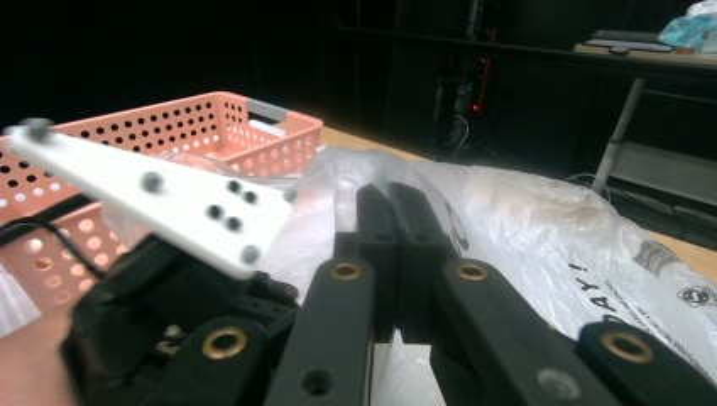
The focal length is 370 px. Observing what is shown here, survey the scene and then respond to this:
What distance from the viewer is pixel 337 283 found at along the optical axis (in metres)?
0.07

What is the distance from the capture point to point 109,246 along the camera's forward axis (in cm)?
26.8

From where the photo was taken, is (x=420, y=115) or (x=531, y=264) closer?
(x=531, y=264)

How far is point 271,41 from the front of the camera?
1307mm

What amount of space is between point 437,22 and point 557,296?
1.53 meters

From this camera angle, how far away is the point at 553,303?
26.4 centimetres

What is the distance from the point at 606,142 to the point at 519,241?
1411 millimetres

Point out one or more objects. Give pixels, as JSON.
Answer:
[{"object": "bag", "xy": [541, 220]}]

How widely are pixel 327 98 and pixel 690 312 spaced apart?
4.591ft

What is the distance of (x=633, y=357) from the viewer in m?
0.05

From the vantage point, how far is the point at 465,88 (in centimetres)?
188.8

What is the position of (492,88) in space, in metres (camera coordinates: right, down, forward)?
(0.683, -0.577, 1.855)

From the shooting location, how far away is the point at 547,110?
1.65 meters

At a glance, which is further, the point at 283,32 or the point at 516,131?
the point at 516,131

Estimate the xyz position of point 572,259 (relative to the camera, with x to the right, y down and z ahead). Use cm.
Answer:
(17.2, 4.6, 29.3)

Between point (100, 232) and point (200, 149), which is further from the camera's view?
point (200, 149)

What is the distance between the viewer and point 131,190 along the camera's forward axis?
107 millimetres

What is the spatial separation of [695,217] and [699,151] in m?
0.27
